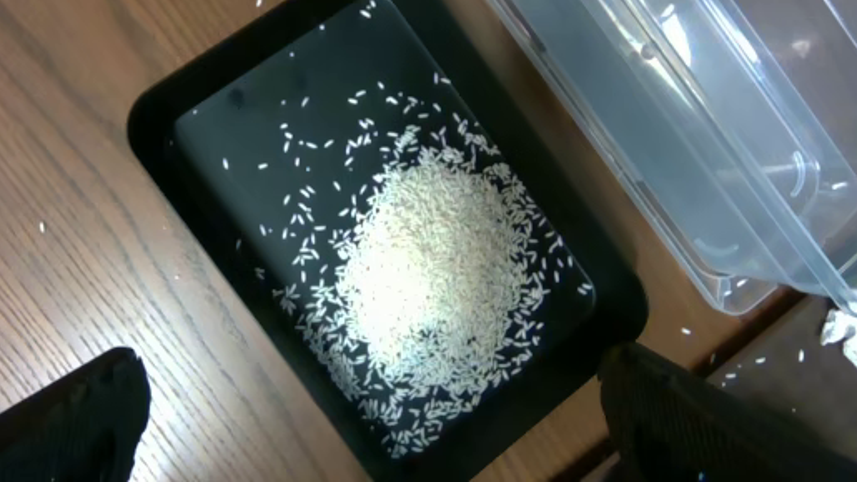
Prompt: How much distance separates the camera from the black tray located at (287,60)? A rough figure will do.
Response: 33 centimeters

Prompt: how much to nudge the hand left or right for the black tray
A rough figure will do.
Response: 5 centimeters to the left

